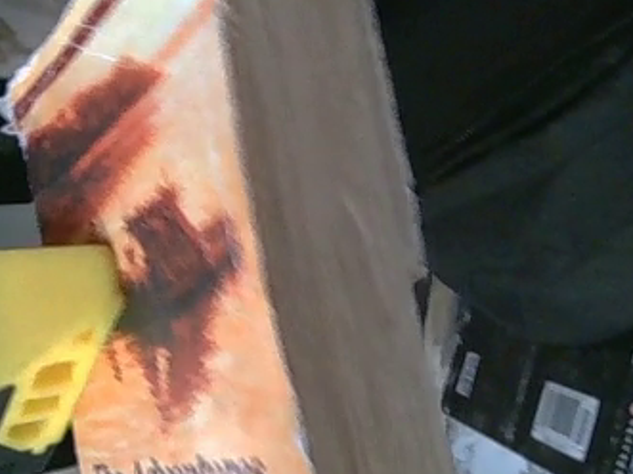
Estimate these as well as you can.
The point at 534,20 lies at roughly 12.1 inches from the camera.
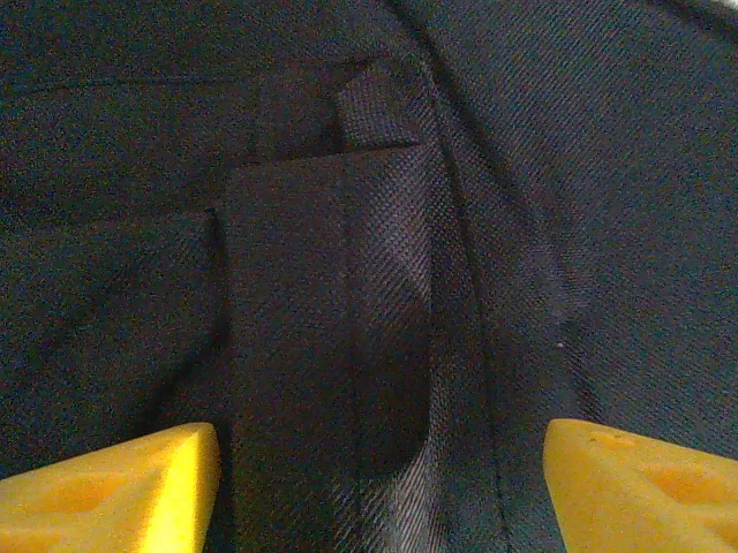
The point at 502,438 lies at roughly 4.0 inches from the camera.
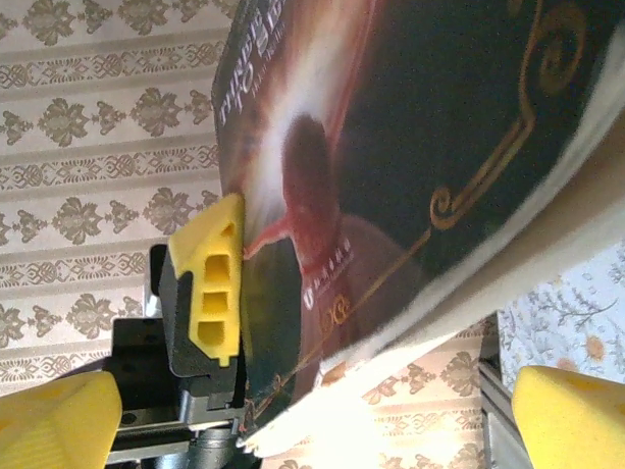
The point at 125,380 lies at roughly 6.3 inches from the camera.
